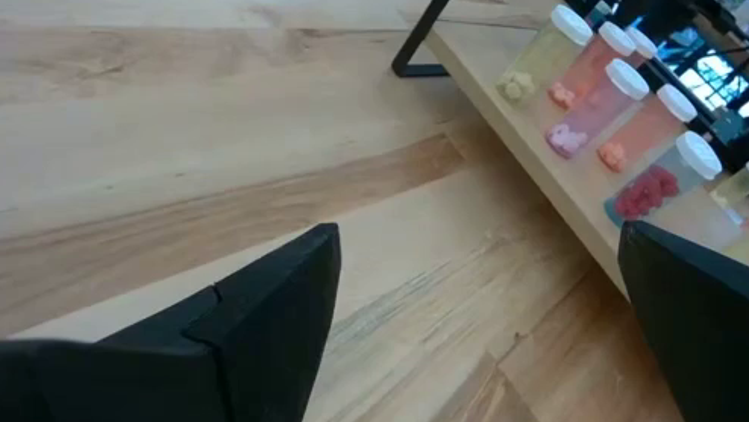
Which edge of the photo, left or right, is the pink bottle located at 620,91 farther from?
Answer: left
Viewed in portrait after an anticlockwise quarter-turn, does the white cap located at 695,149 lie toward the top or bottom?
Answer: top
